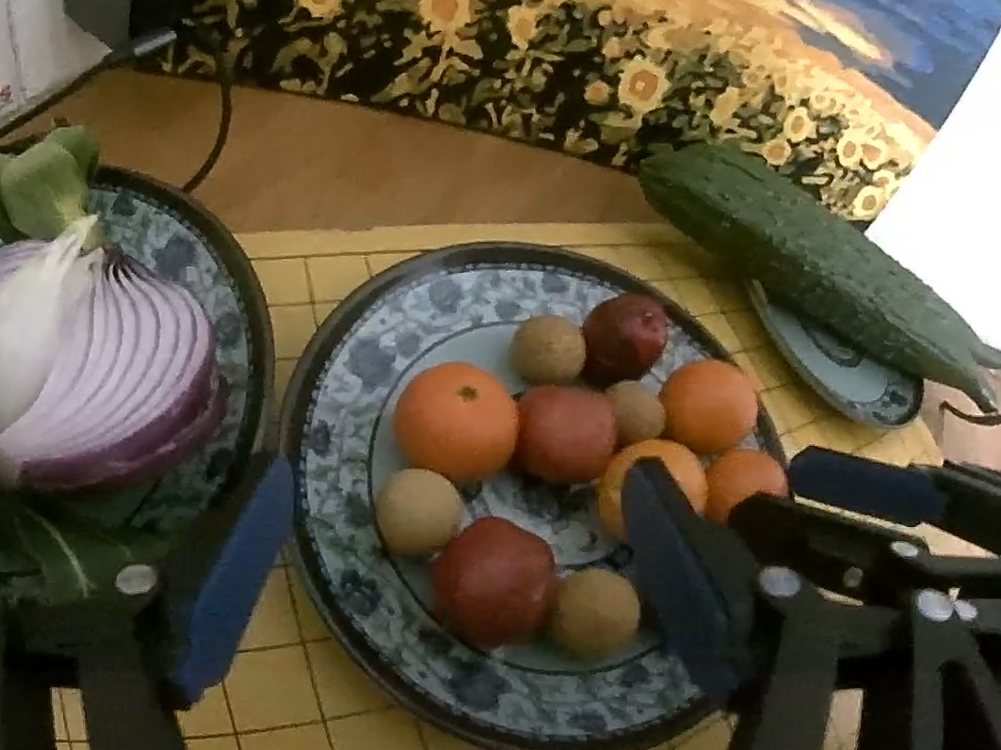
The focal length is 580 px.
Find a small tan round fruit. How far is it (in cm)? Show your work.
Location: (417, 509)
Edge pixels: (375, 512), (462, 512)
Apparent size = 462 - 375 = 87 px
True size ≈ 2.3 cm
Depth = focal length · true size / apparent size = 580 · 2.3 / 87 = 15.3 cm
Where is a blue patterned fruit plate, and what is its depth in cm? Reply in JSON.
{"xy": [526, 700], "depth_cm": 12.6}
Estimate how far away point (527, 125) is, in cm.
30.3
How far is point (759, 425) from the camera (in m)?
0.20
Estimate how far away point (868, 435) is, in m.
0.24
